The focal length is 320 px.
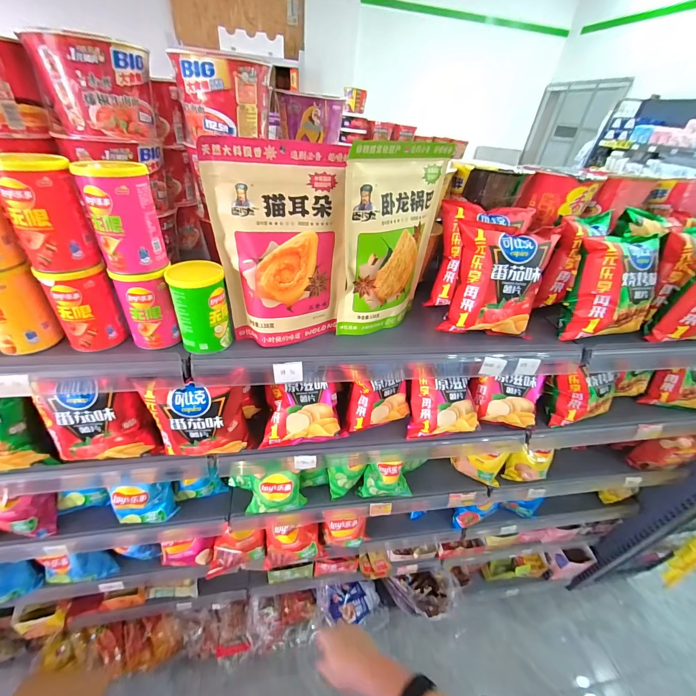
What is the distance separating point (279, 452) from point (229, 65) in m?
0.610

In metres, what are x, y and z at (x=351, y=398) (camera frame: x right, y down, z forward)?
(0.005, 0.100, 0.628)

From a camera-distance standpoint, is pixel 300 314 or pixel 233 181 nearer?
pixel 233 181

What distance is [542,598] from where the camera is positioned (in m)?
1.303

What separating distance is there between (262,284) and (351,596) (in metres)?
1.196

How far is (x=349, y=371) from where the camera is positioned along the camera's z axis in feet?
1.945

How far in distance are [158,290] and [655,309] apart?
822 millimetres

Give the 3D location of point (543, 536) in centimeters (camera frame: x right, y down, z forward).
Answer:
(69.4, 67.3, 115.4)

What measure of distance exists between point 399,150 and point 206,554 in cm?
94.6

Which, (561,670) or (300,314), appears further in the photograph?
(561,670)

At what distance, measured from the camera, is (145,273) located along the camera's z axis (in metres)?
0.378

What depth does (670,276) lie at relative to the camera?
0.572 meters

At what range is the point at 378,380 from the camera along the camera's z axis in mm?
598

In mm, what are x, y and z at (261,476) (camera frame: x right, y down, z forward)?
(-174, 254, 628)

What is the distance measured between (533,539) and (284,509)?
1006 mm

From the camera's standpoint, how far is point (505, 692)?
1196mm

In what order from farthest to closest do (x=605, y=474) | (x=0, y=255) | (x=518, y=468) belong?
(x=605, y=474), (x=518, y=468), (x=0, y=255)

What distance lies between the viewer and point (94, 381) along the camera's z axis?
0.452 meters

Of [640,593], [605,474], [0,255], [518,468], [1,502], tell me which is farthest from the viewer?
[640,593]

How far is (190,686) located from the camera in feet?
3.364

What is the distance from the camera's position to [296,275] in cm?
42.7

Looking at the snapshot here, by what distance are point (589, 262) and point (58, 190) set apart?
73.1 centimetres

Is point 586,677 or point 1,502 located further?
point 586,677
